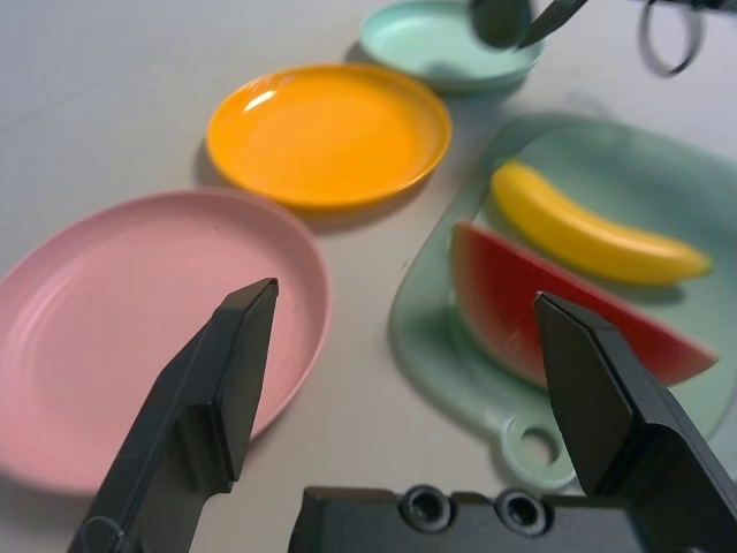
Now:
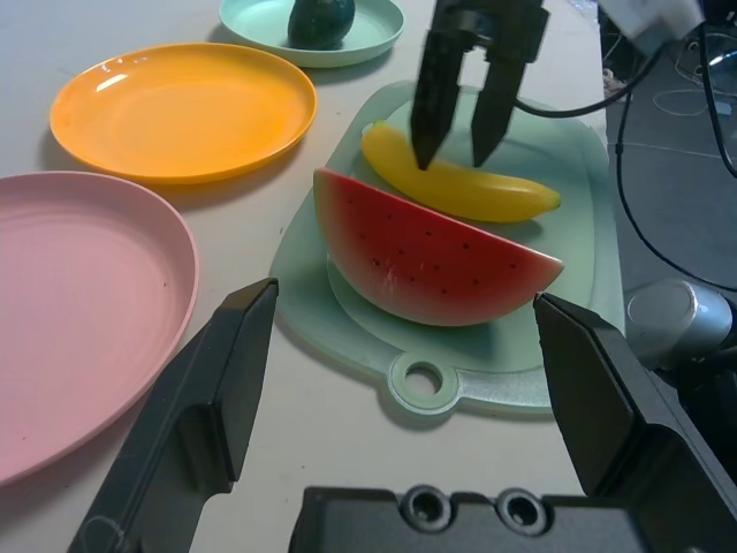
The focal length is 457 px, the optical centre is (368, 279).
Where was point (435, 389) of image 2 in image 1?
[551, 460]
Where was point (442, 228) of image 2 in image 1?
[582, 299]
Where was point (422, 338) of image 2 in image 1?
[541, 401]
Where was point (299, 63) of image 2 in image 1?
[435, 88]
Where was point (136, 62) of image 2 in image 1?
[281, 83]
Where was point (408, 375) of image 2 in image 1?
[523, 437]
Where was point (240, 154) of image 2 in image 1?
[371, 182]
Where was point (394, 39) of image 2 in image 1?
[530, 67]
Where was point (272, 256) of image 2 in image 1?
[394, 291]
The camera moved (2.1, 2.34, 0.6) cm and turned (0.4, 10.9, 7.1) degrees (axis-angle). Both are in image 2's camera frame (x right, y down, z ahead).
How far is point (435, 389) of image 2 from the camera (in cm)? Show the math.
Same point in image 1: (551, 460)
Lens distortion: small
With the camera's turn undone = (551, 460) rotated by (-0.4, -10.9, -7.1) degrees = (476, 435)
Disparity in y = 435 − 389 = 46 px
Pixels from centre = 435 − 279 = 156 px
Depth = (focal length × move down − pixels from centre × move ahead) ÷ disparity = (457 × 2.34 − 156 × 0.6) ÷ 46 = (1069.38 − 93.6) ÷ 46 = 975.78 ÷ 46 = 21.2 cm
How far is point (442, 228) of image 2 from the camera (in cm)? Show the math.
Same point in image 1: (582, 299)
Lens distortion: small
With the camera's turn undone = (582, 299) rotated by (-0.4, -10.9, -7.1) degrees = (485, 281)
Disparity in y = 281 − 228 = 53 px
Pixels from centre = 281 − 279 = 2 px
Depth = (focal length × move down − pixels from centre × move ahead) ÷ disparity = (457 × 2.34 − 2 × 0.6) ÷ 53 = (1069.38 − 1.2) ÷ 53 = 1068.18 ÷ 53 = 20.2 cm
